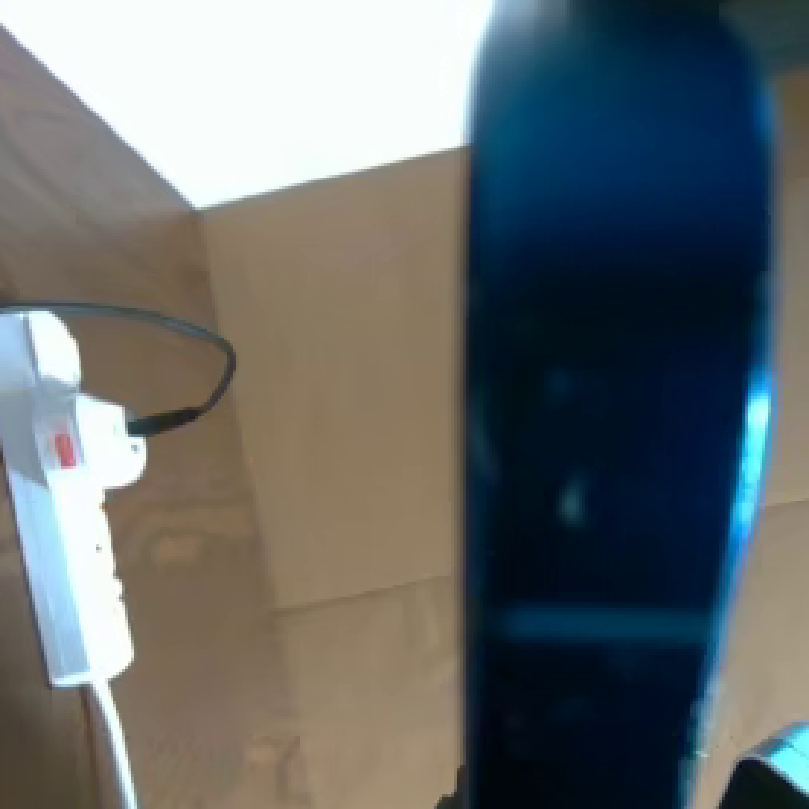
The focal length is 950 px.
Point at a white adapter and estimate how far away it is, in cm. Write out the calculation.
Position in the image: (71, 446)
Endpoints: (44, 313), (118, 672)
Apparent size = √((118 − 44)² + (672 − 313)²) = 367 px
Physical size ≈ 20.1 cm
Depth = focal length × physical size ÷ apparent size = 950 × 20.1 ÷ 367 = 52.0 cm
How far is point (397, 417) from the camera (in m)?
0.943
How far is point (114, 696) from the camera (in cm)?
57.2
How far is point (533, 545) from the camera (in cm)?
4.7
